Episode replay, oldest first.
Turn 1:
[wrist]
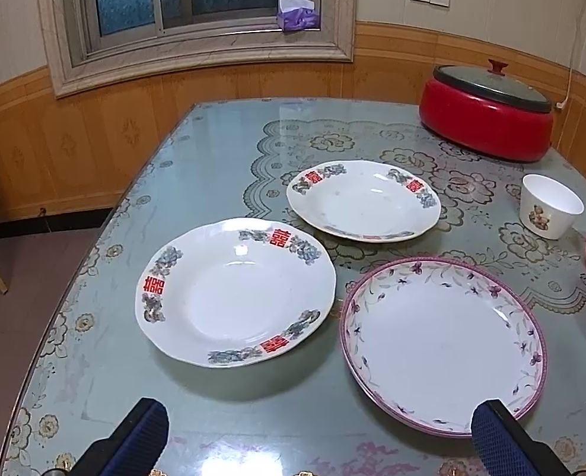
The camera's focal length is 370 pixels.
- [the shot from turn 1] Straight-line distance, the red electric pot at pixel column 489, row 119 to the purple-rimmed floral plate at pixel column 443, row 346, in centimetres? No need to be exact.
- Around 53 cm.
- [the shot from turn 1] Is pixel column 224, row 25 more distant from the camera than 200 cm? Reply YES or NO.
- NO.
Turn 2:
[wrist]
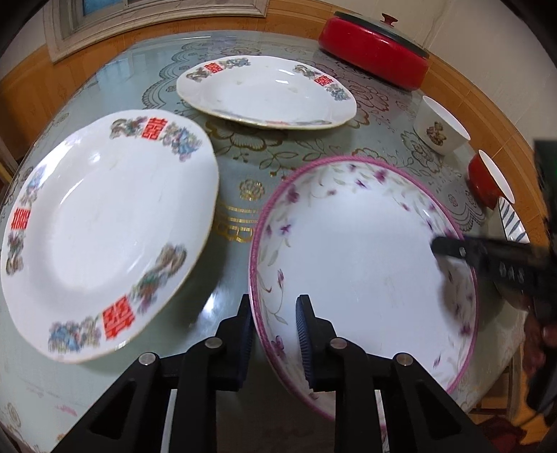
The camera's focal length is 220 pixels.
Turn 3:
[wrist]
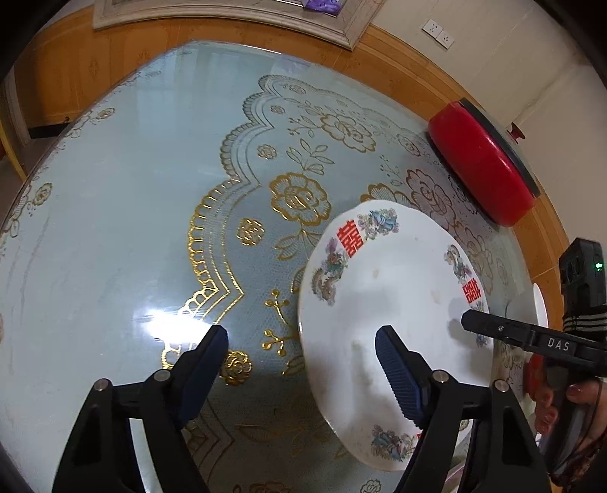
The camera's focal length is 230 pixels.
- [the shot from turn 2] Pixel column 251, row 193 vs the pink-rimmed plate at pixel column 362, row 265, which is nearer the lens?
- The pink-rimmed plate at pixel column 362, row 265.
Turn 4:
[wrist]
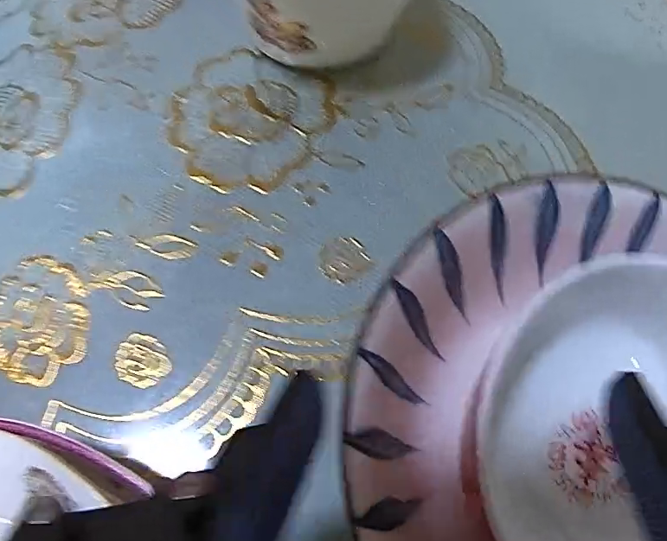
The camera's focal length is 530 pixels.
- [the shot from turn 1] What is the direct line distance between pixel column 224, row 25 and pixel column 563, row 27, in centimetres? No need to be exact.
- Around 155 cm.
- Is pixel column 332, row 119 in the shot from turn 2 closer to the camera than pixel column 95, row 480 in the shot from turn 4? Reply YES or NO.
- NO.
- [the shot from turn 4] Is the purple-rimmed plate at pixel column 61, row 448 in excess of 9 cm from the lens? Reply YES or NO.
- YES.
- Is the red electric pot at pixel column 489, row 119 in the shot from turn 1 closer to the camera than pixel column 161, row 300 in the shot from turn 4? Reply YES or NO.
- NO.
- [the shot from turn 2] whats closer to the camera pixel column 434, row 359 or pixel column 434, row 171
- Pixel column 434, row 359.
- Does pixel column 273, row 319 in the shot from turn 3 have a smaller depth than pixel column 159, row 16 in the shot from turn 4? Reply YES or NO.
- YES.
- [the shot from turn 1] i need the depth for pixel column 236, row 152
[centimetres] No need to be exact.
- Around 68 cm.
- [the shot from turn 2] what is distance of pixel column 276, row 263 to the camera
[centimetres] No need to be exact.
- Around 13 cm.
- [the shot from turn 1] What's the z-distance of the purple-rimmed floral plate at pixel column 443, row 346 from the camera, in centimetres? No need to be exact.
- Around 32 cm.
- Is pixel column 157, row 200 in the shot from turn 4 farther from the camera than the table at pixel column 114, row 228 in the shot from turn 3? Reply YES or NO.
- YES.
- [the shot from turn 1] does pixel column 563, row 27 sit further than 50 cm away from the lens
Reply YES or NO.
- YES.
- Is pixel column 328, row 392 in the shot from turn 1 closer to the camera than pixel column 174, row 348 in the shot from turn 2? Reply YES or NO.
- NO.
